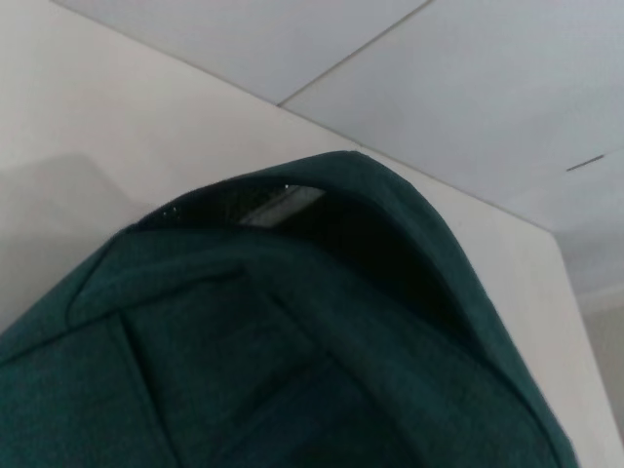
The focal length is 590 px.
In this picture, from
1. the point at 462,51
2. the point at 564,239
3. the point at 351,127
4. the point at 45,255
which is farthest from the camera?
the point at 564,239

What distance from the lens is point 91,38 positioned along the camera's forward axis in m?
0.379

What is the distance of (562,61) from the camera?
1.620ft

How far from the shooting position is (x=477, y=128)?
1.912 feet

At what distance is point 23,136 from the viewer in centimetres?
32.1

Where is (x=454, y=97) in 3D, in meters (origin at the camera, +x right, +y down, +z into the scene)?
(0.130, -0.123, 0.523)

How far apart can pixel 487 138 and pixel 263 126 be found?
252mm

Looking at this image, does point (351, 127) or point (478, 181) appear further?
point (478, 181)

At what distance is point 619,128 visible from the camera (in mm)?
621

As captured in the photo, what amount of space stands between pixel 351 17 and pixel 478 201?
1.332ft

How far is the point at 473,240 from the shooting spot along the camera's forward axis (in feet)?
2.335

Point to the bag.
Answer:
[293,341]

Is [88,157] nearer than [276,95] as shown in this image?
Yes

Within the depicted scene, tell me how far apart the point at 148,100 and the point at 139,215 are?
0.284 ft

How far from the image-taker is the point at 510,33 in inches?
17.71

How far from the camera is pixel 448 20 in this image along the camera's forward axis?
427mm

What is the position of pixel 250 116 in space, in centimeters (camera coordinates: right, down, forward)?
(-4.4, -9.6, 47.3)

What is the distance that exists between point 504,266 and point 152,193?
51.9 cm
